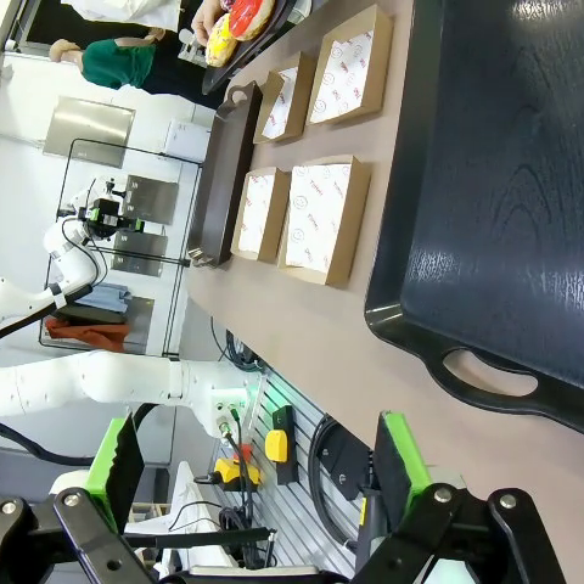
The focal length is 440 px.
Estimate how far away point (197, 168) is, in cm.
411.2
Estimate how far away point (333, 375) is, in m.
0.47
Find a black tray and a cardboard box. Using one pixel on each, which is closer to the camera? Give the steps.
Black tray: at (230, 145), depth ≈ 88.8 cm
Cardboard box: at (271, 222), depth ≈ 63.6 cm
Compare the depths: 63.6 < 88.8
Answer: cardboard box
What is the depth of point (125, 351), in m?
4.16
